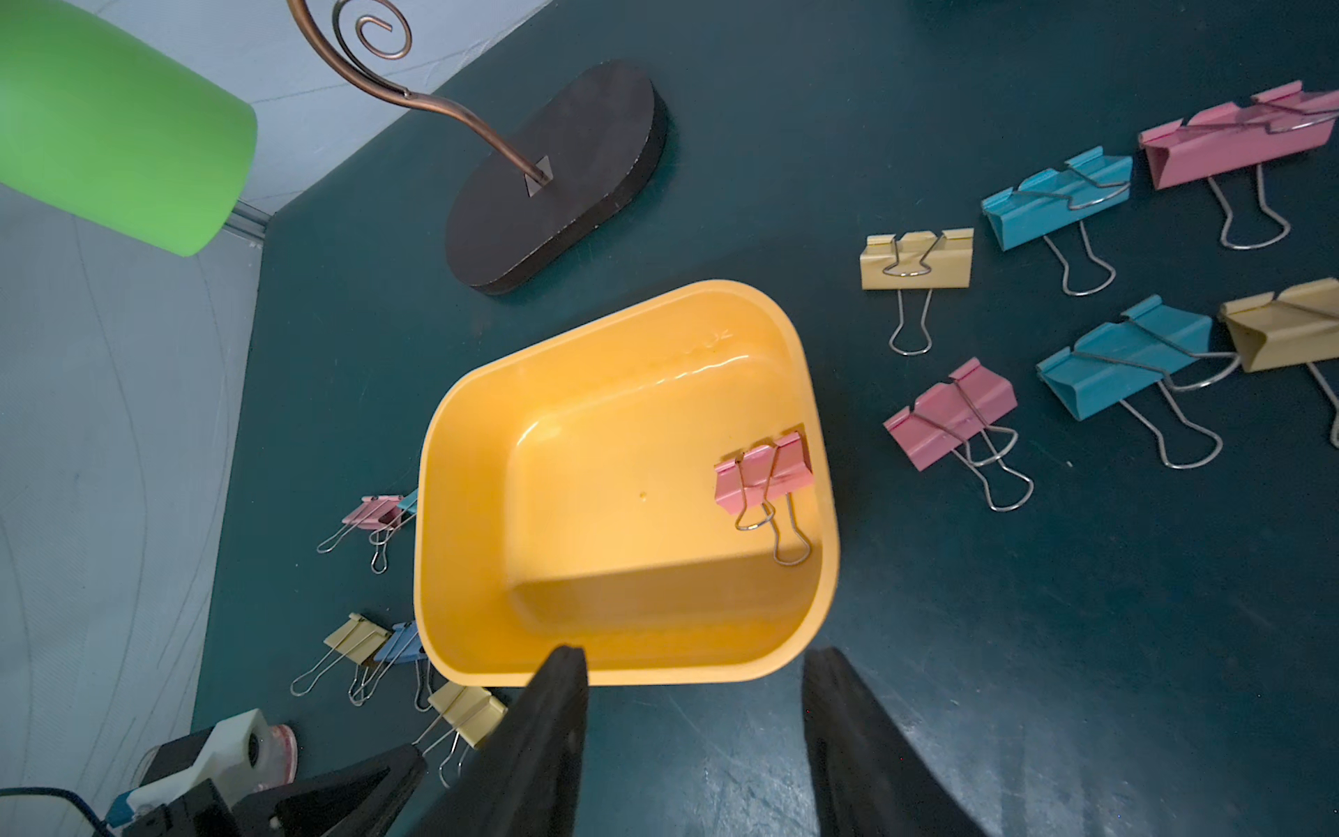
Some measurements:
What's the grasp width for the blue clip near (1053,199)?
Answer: Around 1.1 in, I'd say.
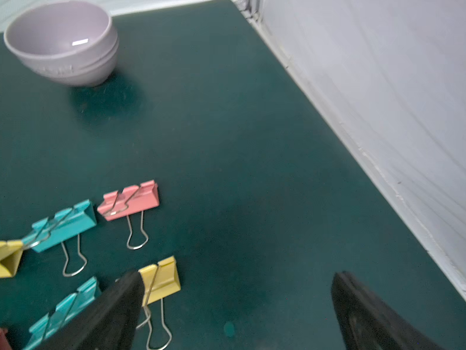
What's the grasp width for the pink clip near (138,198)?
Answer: Around 1.1 in, I'd say.
